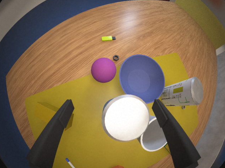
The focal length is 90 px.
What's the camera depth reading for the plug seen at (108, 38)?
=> 25.5 centimetres
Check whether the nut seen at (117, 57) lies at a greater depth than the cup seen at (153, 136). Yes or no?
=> yes
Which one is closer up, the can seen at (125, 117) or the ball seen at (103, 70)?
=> the can
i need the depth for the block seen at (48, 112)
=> 15.3 centimetres
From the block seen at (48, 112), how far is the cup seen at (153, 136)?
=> 24.1 centimetres
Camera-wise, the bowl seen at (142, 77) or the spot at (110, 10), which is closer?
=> the bowl seen at (142, 77)
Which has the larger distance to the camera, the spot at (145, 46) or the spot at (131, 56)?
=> the spot at (145, 46)
